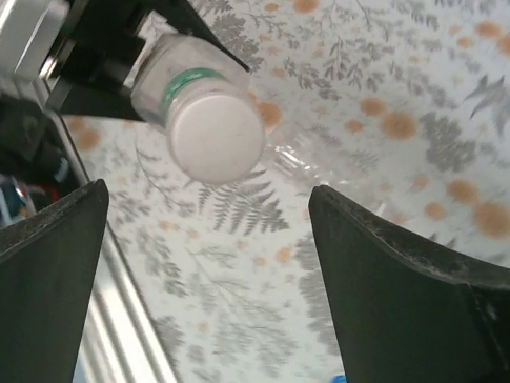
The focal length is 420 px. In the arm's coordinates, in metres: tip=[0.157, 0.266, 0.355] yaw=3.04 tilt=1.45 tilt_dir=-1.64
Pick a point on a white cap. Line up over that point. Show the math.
White cap: at (213, 137)
Going straight down, the gripper lands at: (288, 331)
Error right in the picture ≈ 0.002 m
Error up in the picture ≈ 0.024 m
Picture right, in the arm's axes = (cos(yaw), sin(yaw)) = (cos(3.04), sin(3.04)) = (-0.995, 0.101)
Picture up, in the arm's axes = (-sin(yaw), cos(yaw)) = (-0.101, -0.995)
Move = error right × picture right + error up × picture up = 0.002 × (-0.995, 0.101) + 0.024 × (-0.101, -0.995) = (-0.004, -0.024) m
New position = tip + move = (0.157, 0.266) + (-0.004, -0.024) = (0.153, 0.242) m
Length of the move = √((-0.004)² + (-0.024)²) = 0.024 m
Lined up already (within 0.02 m)? 0.024 ≥ 0.02, so no
